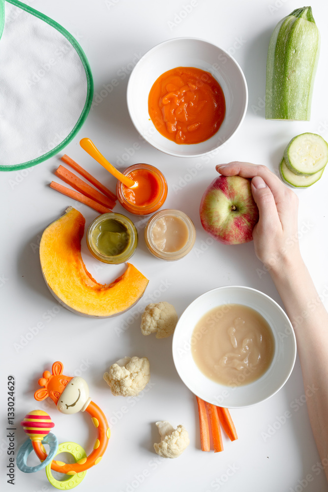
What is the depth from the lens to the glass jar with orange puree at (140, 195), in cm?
79.7
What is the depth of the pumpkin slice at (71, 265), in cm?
79.6
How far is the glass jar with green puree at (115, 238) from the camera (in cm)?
79.3
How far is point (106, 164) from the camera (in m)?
0.764
